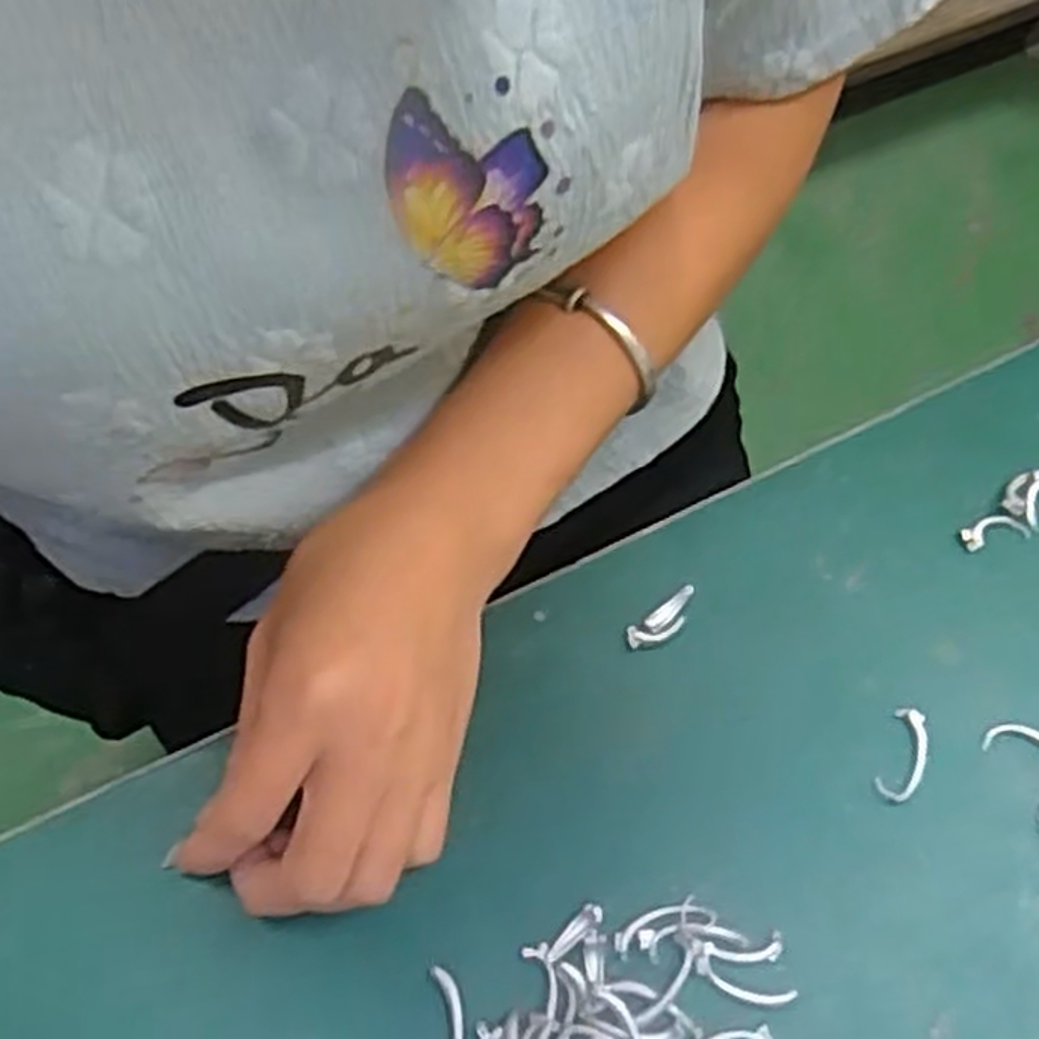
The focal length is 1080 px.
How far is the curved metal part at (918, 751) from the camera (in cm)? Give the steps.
Endpoints: (920, 711), (891, 804)
Actual size ≈ 3.0 cm
Apparent size = sqrt((920 - 891)^2 + (804 - 711)^2) = 97 px
Depth = focal length * actual size / apparent size = 1080 * 3.0 / 97 = 33.4 cm
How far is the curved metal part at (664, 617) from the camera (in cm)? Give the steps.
Endpoints: (625, 641), (695, 590)
Actual size ≈ 2.8 cm
Apparent size = sqrt((695 - 625)^2 + (641 - 590)^2) = 87 px
Depth = focal length * actual size / apparent size = 1080 * 2.8 / 87 = 34.8 cm
